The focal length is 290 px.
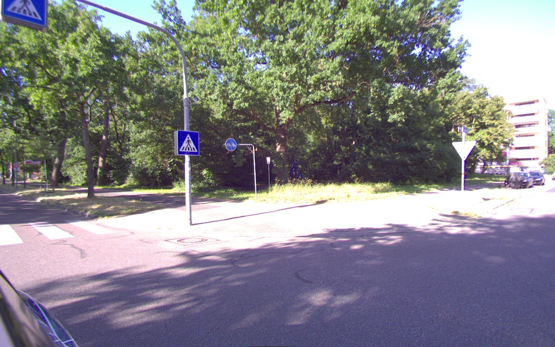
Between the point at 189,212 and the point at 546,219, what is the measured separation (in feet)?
41.6

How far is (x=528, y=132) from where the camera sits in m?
73.2

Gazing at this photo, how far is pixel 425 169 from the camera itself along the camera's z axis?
2633cm

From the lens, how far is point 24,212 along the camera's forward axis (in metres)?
13.7

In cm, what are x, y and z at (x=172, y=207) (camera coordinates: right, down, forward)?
(-472, 160, 1347)

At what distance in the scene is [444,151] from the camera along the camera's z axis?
2619cm

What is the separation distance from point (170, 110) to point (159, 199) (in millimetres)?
5504

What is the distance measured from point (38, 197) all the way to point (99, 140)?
18091 millimetres

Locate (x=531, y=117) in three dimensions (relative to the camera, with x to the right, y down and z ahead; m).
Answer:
(65.14, -13.41, 72.73)

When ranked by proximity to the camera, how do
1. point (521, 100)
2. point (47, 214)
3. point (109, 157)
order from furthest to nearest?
1. point (521, 100)
2. point (109, 157)
3. point (47, 214)

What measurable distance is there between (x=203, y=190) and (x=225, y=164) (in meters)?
2.97

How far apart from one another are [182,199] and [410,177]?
2039 cm

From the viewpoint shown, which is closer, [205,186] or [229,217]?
[229,217]

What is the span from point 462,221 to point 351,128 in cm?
2865

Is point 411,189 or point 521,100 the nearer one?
point 411,189

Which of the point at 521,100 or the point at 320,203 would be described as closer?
the point at 320,203

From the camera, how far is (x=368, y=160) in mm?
28135

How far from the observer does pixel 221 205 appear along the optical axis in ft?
45.8

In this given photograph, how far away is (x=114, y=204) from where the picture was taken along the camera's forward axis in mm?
14504

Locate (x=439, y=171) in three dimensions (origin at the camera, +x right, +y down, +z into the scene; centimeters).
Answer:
(1502, -9, 2608)

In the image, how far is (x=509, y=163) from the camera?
76.0m

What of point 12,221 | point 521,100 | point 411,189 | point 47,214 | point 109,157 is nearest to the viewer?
point 12,221

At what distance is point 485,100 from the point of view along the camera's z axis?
35894 millimetres
